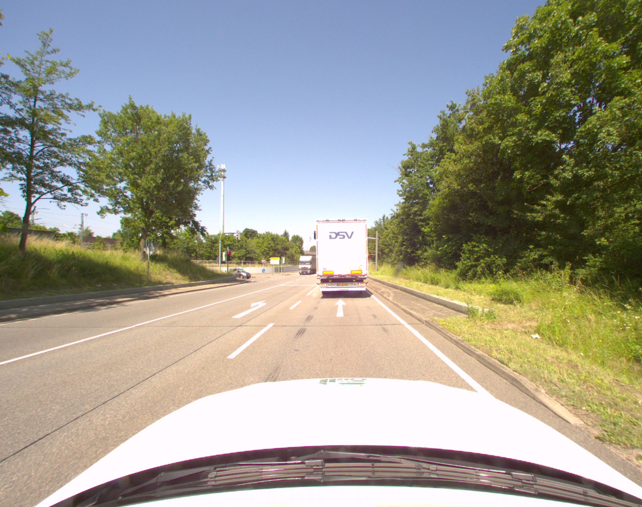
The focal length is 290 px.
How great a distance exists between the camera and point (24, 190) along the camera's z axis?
13544 millimetres

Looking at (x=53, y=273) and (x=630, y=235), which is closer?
(x=630, y=235)

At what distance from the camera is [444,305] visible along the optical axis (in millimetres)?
10070

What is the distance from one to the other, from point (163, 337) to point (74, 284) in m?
12.1

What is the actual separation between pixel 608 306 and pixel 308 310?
851cm

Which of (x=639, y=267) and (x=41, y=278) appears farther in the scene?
(x=41, y=278)

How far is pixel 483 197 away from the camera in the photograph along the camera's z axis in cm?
1314

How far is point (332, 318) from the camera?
29.1ft

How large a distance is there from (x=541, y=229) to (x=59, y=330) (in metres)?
16.6

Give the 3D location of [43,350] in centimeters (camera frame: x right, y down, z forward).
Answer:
(-537, 188, 597)

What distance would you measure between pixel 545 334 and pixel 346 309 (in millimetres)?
6296

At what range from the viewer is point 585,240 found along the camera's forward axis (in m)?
8.40

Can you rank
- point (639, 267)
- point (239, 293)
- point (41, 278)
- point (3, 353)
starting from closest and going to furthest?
point (3, 353) < point (639, 267) < point (41, 278) < point (239, 293)

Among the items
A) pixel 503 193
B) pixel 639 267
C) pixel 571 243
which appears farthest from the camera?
pixel 503 193

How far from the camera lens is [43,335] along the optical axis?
7393 mm

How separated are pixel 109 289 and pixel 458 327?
17.6 m

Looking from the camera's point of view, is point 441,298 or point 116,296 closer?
point 441,298

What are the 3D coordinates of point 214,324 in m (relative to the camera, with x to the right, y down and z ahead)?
(-2.99, 2.00, 8.36)

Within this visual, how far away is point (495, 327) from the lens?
654 centimetres

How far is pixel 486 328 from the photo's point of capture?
646 centimetres

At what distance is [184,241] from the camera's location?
63.9m

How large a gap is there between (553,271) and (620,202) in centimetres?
366

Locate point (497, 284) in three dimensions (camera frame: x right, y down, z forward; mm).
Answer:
(7174, 1244, 11338)
